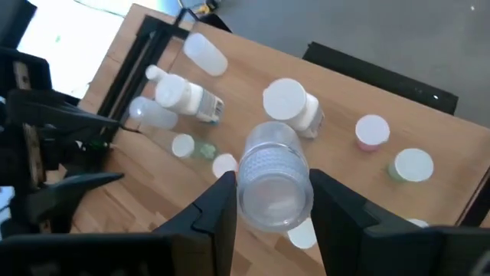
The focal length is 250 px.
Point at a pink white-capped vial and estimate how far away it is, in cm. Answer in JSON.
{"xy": [371, 126], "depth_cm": 21.0}
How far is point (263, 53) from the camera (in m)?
0.33
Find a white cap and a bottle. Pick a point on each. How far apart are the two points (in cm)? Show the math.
White cap: pixel (285, 94), depth ≈ 22.1 cm
Bottle: pixel (181, 96), depth ≈ 26.9 cm
Offset in the image plane ≈ 10.6 cm
Depth offset = 26.9 - 22.1 = 4.8 cm
Straight-line distance = √(offset in the image plane² + depth offset²) = √(10.6² + 4.8²) = 11.6 cm
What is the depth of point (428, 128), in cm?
24.7
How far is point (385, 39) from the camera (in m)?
1.20
